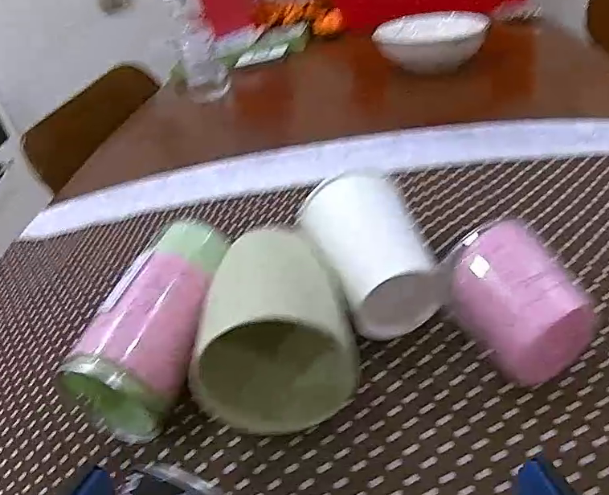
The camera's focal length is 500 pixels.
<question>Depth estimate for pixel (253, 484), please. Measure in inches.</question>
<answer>About 9.0 in</answer>
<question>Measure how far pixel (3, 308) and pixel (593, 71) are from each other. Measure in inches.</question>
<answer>About 30.4 in</answer>
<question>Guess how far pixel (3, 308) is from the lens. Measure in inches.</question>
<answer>About 17.2 in</answer>
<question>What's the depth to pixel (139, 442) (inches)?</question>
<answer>About 10.4 in</answer>
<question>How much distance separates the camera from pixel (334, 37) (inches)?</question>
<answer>About 38.0 in</answer>
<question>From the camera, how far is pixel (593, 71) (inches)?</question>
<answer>About 22.5 in</answer>
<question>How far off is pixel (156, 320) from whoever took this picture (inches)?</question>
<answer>About 10.4 in</answer>
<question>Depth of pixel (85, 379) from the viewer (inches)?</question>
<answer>About 10.0 in</answer>
